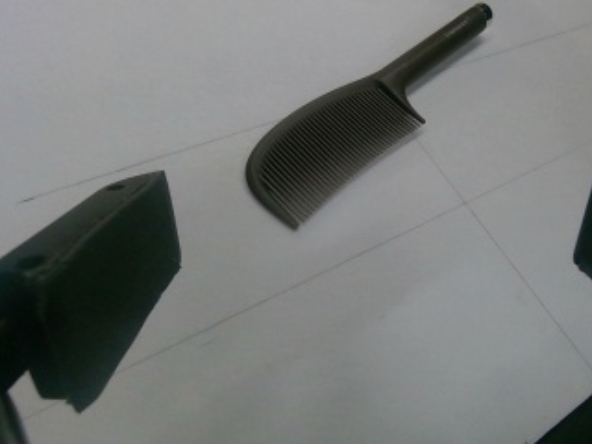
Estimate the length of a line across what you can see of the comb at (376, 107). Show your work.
Physical size ≈ 4.5 cm
Opposite edges: (355, 81), (401, 137)
Apparent size = √((401 − 355)² + (137 − 81)²) = 72 px
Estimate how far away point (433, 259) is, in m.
0.204
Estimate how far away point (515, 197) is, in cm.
23.2
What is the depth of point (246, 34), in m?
0.261
